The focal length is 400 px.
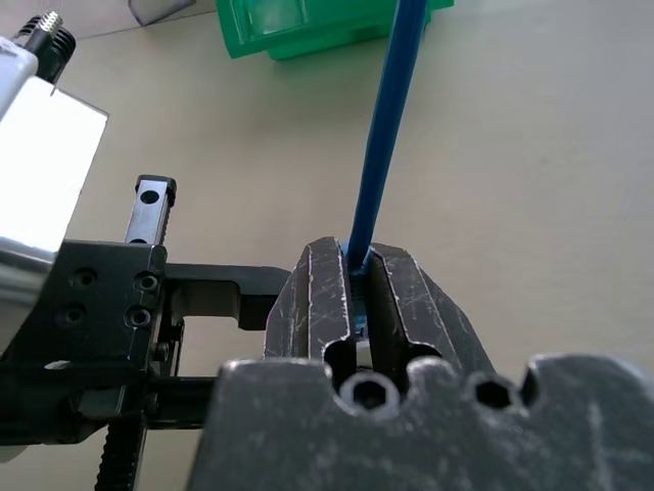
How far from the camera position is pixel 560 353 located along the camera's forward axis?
0.125m

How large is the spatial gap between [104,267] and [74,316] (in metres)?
0.014

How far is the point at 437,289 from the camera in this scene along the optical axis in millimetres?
78

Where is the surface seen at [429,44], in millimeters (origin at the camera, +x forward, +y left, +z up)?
(218, -58, 109)

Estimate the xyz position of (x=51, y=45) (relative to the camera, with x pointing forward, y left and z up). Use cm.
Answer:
(8.7, 5.9, 4.3)

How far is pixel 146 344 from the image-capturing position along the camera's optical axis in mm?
95

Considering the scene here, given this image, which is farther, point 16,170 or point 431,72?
point 431,72

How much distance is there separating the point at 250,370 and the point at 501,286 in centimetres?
11.5

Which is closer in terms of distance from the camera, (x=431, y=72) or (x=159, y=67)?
(x=431, y=72)

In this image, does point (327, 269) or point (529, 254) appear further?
point (529, 254)

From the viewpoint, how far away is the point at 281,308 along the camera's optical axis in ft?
0.240

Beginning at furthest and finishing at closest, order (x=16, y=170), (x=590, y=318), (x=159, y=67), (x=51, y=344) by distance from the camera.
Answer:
(x=159, y=67)
(x=590, y=318)
(x=51, y=344)
(x=16, y=170)

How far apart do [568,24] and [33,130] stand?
0.226m

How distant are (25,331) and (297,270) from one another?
0.064 meters

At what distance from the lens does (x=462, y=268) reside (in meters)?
0.151

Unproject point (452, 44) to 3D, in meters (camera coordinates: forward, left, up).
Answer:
(0.211, -0.069, 0.106)

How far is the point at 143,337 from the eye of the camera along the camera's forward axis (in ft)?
0.313

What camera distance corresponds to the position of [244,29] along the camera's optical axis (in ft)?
0.717

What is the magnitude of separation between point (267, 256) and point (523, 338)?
0.107 meters

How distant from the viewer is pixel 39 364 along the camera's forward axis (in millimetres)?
86

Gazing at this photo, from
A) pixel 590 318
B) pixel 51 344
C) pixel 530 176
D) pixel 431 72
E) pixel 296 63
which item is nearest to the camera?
pixel 51 344

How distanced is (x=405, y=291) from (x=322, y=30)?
19.2cm

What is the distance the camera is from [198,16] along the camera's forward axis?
1.052ft
